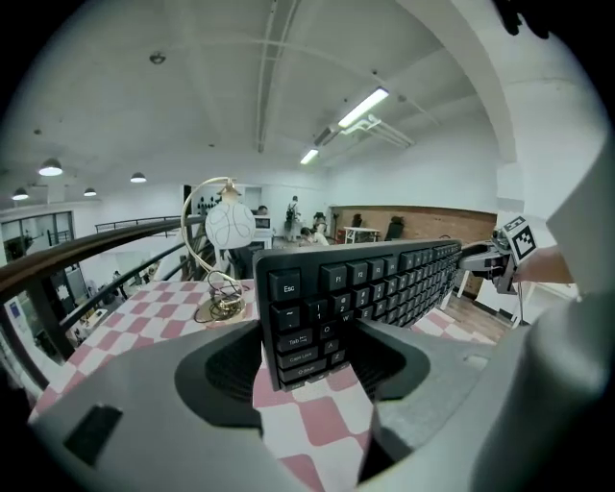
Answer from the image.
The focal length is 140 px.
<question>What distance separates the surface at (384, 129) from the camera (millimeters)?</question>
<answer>approx. 2210mm</answer>
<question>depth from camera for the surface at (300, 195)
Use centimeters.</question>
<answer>approx. 630.7cm</answer>
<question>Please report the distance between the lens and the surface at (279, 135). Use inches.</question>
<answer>approx. 156.5in</answer>
